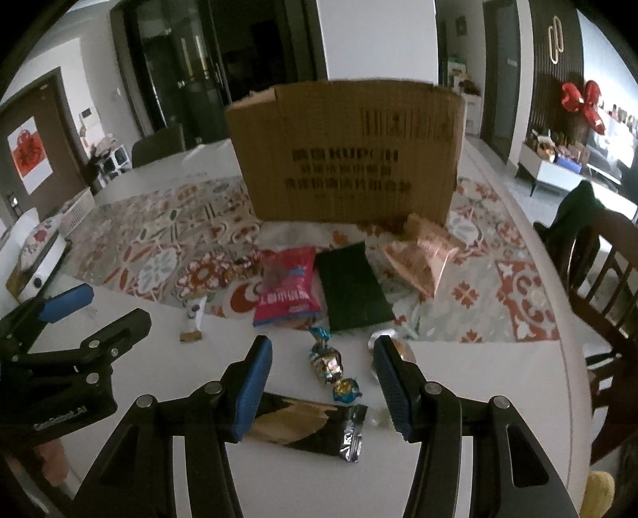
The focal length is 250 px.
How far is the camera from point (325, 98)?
168 millimetres

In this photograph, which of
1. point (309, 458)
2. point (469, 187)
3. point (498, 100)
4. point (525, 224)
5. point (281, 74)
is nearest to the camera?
point (309, 458)

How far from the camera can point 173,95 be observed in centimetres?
119.9

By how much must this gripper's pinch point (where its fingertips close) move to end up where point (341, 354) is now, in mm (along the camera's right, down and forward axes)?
(13, 24, 49)

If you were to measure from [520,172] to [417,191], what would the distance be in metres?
2.410

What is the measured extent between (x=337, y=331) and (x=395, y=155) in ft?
0.532

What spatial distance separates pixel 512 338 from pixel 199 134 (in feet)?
6.706

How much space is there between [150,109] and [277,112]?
2052mm

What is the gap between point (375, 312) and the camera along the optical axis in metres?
0.188

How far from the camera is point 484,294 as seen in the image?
0.192 meters

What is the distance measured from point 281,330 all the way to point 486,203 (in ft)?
1.030

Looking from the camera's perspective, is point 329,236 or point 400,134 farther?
point 329,236

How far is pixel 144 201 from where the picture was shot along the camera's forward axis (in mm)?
455

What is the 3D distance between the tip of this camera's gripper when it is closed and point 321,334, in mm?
40

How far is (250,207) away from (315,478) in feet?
1.079

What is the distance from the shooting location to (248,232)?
294 mm

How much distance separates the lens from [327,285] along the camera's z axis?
21.2cm

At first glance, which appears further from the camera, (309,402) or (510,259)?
(510,259)

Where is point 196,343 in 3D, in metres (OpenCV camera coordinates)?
(-0.115, 0.063, 0.197)

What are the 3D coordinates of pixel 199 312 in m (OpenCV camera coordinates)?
(-0.117, 0.036, 0.211)

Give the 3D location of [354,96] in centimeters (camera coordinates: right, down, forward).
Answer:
(2.6, -14.6, 16.2)

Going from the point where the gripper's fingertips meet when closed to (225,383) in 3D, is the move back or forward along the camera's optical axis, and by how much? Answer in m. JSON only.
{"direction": "back", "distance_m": 0.051}

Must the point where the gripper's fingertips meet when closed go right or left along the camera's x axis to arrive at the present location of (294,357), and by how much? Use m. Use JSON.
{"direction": "left", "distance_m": 0.023}

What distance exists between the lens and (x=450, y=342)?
0.559ft

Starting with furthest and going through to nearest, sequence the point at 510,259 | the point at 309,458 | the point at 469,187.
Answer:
the point at 469,187 → the point at 510,259 → the point at 309,458

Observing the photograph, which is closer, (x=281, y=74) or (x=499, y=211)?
(x=499, y=211)

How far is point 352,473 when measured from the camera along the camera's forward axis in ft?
0.391
